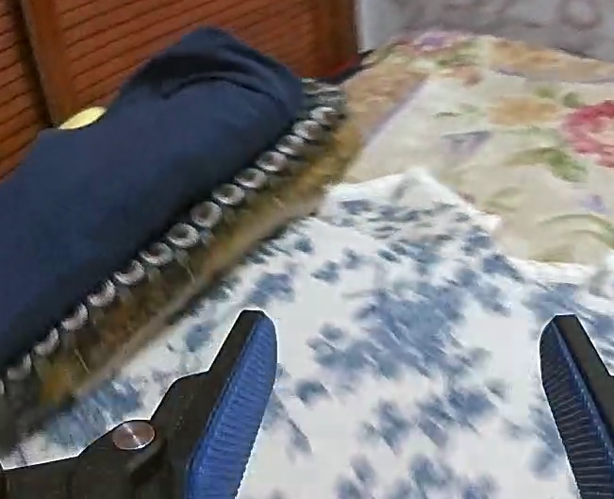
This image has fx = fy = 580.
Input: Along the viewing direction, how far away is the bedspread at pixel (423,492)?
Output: 243 mm.
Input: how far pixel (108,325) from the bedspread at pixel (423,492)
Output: 181 mm.
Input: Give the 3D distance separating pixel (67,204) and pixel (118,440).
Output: 254 mm.
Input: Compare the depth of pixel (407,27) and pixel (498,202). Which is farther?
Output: Pixel (407,27).
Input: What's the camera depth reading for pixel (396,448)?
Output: 265 mm.
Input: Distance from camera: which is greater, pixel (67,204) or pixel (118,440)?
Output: Pixel (67,204).
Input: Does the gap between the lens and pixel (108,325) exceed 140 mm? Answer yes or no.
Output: Yes.
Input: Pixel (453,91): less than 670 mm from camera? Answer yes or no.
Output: No.
